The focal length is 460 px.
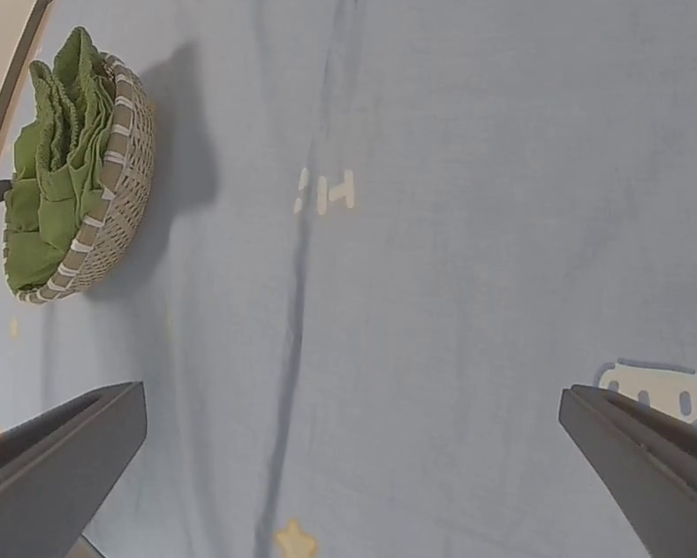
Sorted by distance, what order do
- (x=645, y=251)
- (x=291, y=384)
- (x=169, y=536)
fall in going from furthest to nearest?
(x=169, y=536)
(x=291, y=384)
(x=645, y=251)

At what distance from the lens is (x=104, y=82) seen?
1.234 feet

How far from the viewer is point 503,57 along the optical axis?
24.7cm

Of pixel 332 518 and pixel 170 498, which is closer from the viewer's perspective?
pixel 332 518

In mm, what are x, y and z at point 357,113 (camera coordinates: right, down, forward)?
(6, -114, 304)

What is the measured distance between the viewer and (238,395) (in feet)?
1.102

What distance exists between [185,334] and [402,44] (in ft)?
0.942

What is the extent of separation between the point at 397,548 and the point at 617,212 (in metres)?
0.220

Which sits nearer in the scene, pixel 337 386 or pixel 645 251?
pixel 645 251

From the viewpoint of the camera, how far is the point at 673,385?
7.43 inches

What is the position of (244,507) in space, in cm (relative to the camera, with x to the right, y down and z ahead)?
(-7.4, 16.7, 32.2)

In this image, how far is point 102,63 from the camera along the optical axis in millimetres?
388

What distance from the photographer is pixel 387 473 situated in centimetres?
26.6

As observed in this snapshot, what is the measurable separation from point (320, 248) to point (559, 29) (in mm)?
207

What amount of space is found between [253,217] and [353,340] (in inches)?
5.03

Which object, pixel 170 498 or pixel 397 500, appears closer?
pixel 397 500

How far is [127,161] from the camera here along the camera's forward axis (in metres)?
0.372

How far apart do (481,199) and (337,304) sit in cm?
11.2

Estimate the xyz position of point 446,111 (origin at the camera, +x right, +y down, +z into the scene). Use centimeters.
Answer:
(6.2, -10.2, 26.7)

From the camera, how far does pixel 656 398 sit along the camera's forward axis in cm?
19.2

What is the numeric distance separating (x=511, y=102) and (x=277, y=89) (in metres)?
0.197

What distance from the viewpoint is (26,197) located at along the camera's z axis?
456mm

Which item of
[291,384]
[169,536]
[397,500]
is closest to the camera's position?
[397,500]
